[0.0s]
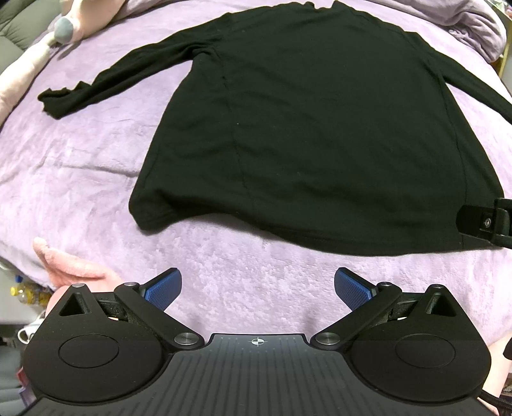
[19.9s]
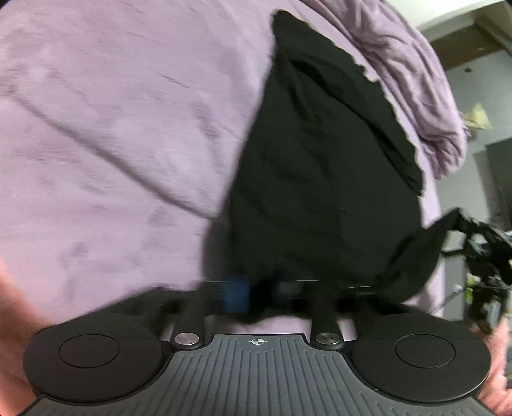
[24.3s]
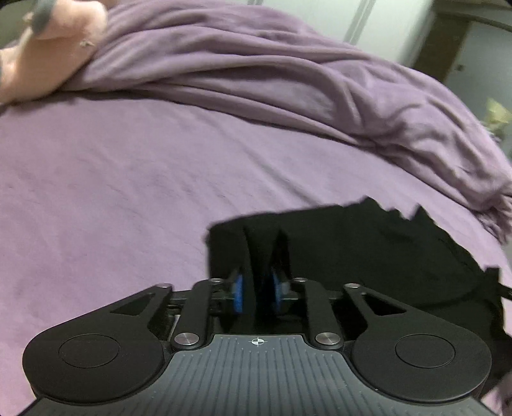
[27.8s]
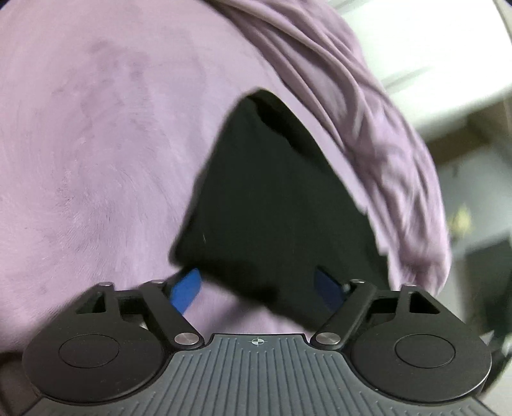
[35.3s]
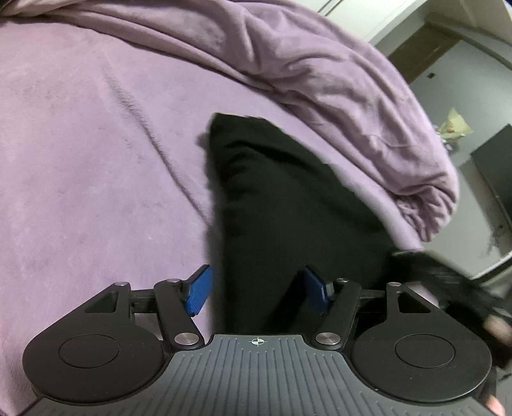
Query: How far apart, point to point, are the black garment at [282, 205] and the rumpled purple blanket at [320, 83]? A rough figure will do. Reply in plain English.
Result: The black garment at [282, 205] and the rumpled purple blanket at [320, 83] are 0.32 metres apart.
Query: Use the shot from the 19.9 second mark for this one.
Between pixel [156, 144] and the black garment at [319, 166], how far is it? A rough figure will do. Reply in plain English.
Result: The black garment at [319, 166] and pixel [156, 144] are 0.15 metres apart.
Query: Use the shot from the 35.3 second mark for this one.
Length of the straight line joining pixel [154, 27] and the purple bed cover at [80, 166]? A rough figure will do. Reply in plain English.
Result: The purple bed cover at [80, 166] lies at a distance from pixel [154, 27] of about 0.29 metres.
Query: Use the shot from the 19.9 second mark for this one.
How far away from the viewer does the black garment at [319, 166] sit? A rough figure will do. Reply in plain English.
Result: Along the camera's viewing axis, the black garment at [319, 166] is 0.23 metres out.
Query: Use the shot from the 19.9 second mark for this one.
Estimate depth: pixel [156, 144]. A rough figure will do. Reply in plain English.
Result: Pixel [156, 144] has a depth from the camera of 0.15 metres.
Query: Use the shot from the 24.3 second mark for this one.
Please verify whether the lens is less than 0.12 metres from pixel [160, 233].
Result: No.
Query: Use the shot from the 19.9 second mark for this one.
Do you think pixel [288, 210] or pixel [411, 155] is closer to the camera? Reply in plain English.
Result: Of pixel [288, 210] and pixel [411, 155], the camera is closer to pixel [288, 210].
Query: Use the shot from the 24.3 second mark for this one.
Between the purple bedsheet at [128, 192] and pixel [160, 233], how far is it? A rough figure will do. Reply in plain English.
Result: A straight line from pixel [160, 233] to the purple bedsheet at [128, 192] would be 0.06 metres long.
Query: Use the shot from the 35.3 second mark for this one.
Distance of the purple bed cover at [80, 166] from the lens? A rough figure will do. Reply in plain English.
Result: Measured from the camera, the purple bed cover at [80, 166] is 0.15 metres away.
